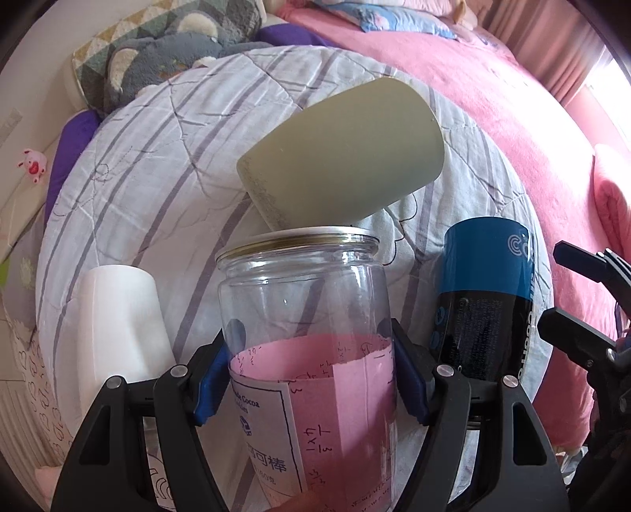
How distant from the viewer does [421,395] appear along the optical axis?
66mm

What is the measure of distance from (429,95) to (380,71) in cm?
6.6

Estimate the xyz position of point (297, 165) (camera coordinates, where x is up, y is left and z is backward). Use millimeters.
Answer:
(43, 6, -105)

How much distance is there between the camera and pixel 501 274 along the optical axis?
0.09 m

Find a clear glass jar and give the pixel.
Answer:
[304, 299]

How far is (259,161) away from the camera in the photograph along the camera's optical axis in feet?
0.35

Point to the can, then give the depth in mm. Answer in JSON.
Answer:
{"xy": [485, 303], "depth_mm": 94}

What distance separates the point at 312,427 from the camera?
0.06 m

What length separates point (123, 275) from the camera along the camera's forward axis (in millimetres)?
102

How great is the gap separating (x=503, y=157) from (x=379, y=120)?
213 mm

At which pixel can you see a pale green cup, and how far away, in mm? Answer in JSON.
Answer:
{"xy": [343, 154], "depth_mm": 105}

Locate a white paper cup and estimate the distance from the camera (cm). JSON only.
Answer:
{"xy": [122, 319], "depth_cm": 8.9}

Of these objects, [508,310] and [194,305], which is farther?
[194,305]

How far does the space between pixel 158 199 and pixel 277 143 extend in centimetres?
11.6

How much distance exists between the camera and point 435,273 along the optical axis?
153mm

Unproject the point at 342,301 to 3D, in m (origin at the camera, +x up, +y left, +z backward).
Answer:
(-0.013, -0.010, -0.074)

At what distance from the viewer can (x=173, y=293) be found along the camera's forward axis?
0.14 meters

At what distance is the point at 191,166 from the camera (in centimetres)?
17.0

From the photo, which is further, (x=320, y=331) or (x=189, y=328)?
(x=189, y=328)

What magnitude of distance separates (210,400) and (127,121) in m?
0.30

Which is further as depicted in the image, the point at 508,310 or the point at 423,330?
the point at 423,330
